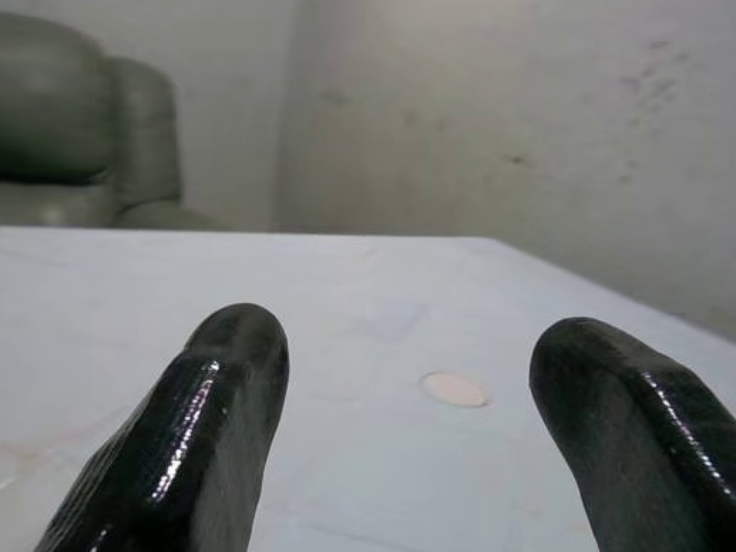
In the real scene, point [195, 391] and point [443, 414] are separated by 341 millimetres, point to point.
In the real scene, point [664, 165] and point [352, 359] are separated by 646 millimetres, point to point.
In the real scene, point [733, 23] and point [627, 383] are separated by 976 millimetres, point to point.
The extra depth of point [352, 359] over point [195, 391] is 381 millimetres.
